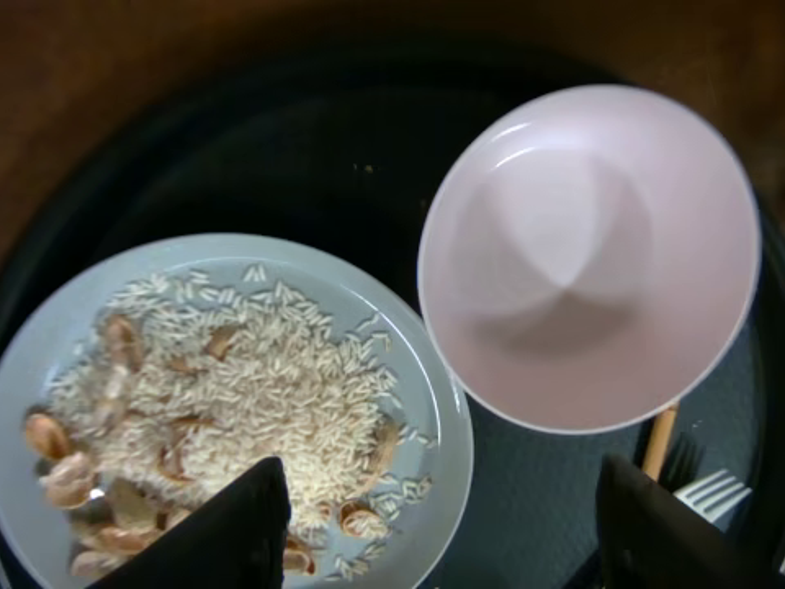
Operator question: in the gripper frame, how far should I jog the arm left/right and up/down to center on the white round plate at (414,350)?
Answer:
It's 13 mm to the left and 47 mm down in the gripper's frame.
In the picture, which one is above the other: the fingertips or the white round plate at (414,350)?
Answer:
In the picture, the white round plate at (414,350) is above the fingertips.
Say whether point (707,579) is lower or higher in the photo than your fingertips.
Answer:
In the photo, point (707,579) appears lower than the fingertips.
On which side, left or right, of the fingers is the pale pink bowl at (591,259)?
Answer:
Right for the pale pink bowl at (591,259).
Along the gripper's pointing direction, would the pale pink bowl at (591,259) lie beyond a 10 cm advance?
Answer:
yes
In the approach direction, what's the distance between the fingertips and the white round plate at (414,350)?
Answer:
121 mm in the pointing direction.
